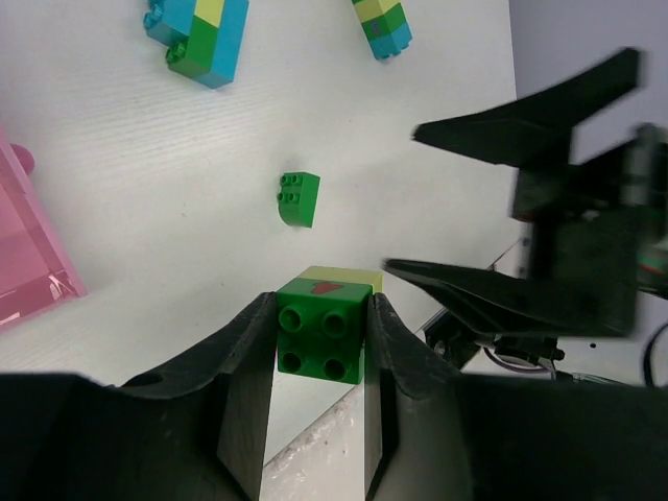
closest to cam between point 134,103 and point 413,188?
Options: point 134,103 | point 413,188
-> point 134,103
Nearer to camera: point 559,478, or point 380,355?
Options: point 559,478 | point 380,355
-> point 559,478
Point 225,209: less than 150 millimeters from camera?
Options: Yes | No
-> No
